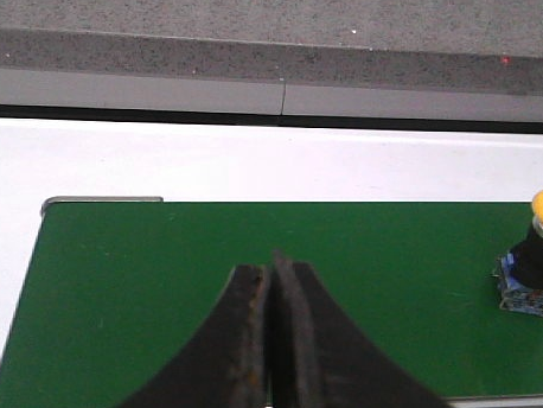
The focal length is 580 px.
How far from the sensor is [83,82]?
55.0 cm

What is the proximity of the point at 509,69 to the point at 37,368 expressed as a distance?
0.483 metres

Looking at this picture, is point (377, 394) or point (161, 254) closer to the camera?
point (377, 394)

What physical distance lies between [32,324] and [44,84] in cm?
30.1

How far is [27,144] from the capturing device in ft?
1.768

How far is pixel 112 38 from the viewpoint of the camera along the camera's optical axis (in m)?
0.514

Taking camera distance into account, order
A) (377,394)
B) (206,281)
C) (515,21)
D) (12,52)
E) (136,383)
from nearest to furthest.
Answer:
(377,394) → (136,383) → (206,281) → (12,52) → (515,21)

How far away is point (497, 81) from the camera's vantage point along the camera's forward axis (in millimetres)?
570

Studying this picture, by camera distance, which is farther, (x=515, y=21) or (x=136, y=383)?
(x=515, y=21)

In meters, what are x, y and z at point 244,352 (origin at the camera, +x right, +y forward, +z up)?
(-0.004, 0.084, -0.021)

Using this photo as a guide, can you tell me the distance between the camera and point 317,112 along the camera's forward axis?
0.597 meters

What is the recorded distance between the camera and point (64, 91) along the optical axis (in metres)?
0.558

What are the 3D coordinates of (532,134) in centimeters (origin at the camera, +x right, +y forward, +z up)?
(27.8, 62.2, 7.4)

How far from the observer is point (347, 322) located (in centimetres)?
9.6

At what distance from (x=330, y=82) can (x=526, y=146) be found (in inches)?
8.60

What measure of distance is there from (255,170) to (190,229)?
0.167m

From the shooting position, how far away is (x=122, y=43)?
0.518 m

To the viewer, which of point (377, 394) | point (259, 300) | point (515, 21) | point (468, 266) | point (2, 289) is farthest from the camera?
point (515, 21)

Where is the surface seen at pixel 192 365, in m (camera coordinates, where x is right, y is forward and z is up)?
(-0.011, 0.080, -0.022)

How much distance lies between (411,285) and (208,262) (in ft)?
0.420

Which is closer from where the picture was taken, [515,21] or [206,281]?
[206,281]

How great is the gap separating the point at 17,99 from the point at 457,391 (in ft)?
1.540

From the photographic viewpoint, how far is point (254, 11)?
57.0 cm
